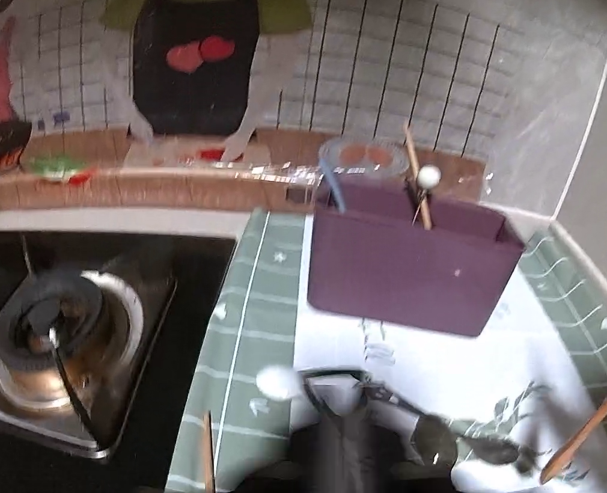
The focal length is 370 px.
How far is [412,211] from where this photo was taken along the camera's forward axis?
0.35 metres

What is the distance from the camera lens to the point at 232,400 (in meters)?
0.26

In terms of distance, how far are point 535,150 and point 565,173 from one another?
7.0cm

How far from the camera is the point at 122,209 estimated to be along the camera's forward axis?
1.625 feet

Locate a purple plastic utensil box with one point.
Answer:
(413, 269)

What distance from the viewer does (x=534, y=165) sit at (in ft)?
1.48

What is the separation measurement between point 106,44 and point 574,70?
0.62 metres

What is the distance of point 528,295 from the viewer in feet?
1.32

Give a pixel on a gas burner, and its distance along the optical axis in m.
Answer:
(47, 341), 0.247 m

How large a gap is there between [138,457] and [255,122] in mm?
390

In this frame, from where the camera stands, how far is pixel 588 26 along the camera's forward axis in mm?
324

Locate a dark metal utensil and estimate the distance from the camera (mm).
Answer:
(335, 404), 266 mm

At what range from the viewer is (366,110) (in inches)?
17.18

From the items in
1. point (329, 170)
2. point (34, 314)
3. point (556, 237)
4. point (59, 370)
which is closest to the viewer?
point (59, 370)

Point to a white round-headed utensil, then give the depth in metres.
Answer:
(428, 177), 0.317 metres

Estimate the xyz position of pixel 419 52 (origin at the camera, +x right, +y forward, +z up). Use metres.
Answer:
(0.132, 0.389, 0.241)

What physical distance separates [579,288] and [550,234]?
0.387ft

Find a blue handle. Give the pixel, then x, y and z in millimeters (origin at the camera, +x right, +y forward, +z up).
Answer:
(335, 189), at (30, 350, 54)

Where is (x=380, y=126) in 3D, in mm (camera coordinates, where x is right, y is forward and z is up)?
(93, 446, 154)

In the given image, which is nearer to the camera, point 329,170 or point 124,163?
point 329,170

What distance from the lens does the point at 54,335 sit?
9.91 inches

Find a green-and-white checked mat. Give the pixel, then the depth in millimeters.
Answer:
(245, 350), 300 millimeters

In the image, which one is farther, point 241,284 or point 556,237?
point 556,237
